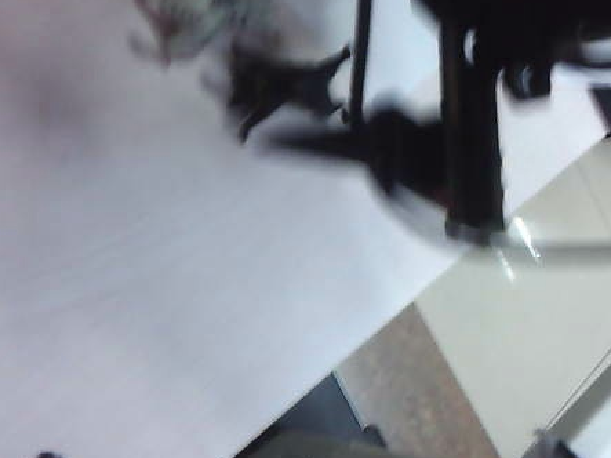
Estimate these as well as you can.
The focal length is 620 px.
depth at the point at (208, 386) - 25.9 cm
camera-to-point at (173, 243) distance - 25.7 cm
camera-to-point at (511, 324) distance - 133.4 cm
